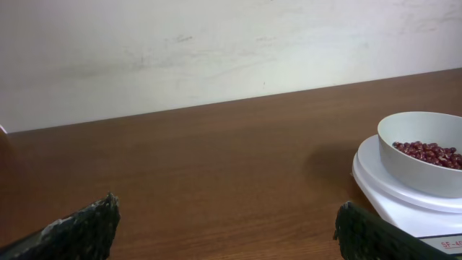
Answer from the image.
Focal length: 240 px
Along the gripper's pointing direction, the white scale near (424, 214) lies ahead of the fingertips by 0.114 meters.
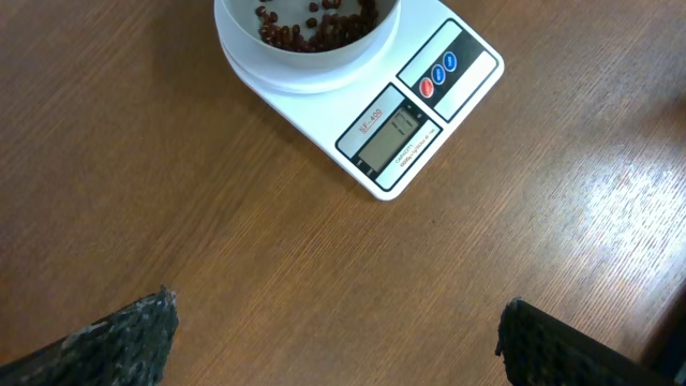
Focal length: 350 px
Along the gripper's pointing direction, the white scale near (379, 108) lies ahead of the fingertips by 0.202 meters.
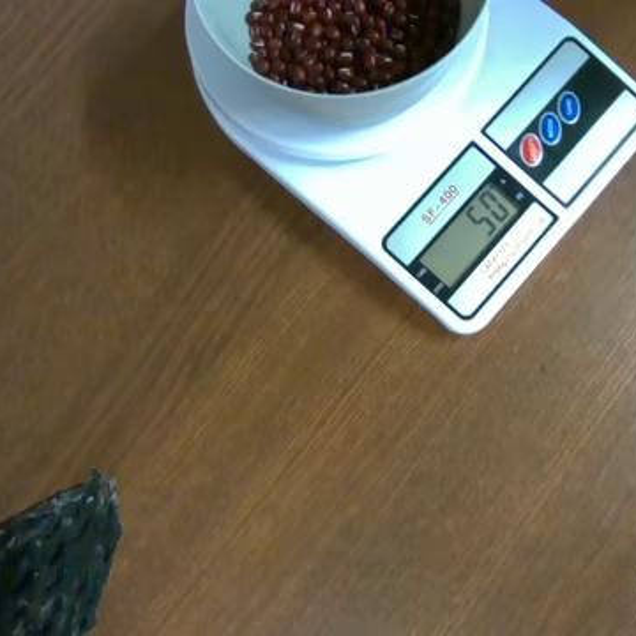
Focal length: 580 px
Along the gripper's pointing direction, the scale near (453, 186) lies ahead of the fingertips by 0.203 meters.
